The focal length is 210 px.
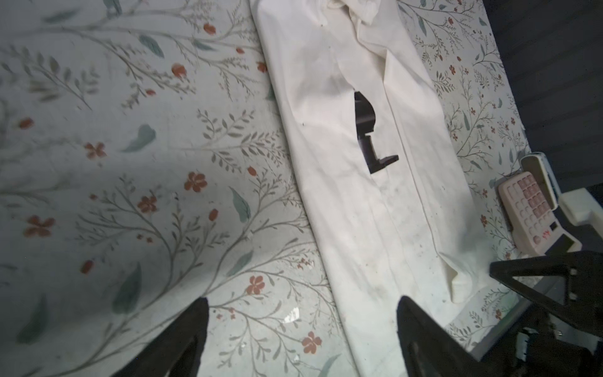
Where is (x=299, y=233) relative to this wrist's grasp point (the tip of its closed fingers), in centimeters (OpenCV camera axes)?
(-0.2, -1.0, 11.2)

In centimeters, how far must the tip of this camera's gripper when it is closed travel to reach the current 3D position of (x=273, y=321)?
10.8

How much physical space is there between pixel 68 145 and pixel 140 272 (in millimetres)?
96

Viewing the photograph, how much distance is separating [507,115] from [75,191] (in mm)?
662

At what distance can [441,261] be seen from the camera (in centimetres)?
28.4

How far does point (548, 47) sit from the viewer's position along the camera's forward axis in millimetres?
445

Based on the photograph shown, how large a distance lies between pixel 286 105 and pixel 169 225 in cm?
14.6

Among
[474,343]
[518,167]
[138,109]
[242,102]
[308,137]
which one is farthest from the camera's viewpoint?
[518,167]

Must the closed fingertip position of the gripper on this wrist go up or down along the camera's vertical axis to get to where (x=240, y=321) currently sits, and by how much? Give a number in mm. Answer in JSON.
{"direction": "down", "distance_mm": 50}

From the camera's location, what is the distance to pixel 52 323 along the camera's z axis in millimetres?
129

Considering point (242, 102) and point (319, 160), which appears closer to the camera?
point (242, 102)

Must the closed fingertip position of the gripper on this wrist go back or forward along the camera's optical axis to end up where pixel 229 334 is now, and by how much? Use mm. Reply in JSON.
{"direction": "forward", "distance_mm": 74}

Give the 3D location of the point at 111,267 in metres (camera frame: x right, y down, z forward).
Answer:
(-0.130, 0.051, 0.145)

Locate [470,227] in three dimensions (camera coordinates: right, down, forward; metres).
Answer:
(0.250, 0.054, 0.314)

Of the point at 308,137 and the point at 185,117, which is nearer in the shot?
the point at 185,117

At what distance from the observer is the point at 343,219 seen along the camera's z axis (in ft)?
0.745

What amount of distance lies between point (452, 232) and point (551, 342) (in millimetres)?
193

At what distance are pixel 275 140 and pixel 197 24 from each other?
0.122 m

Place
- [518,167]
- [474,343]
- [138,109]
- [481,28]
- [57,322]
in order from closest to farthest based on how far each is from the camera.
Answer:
1. [57,322]
2. [138,109]
3. [474,343]
4. [518,167]
5. [481,28]

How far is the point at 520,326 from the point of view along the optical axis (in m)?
0.323

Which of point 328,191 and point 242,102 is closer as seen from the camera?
point 242,102

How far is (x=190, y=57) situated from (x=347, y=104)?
158 mm

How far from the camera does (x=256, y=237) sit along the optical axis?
0.619 ft

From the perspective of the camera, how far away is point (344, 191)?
0.234 m

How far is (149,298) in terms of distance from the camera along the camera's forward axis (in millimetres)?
150

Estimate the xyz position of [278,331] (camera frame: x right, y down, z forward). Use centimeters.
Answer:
(-2.1, 11.6, 18.4)

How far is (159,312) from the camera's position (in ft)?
0.496
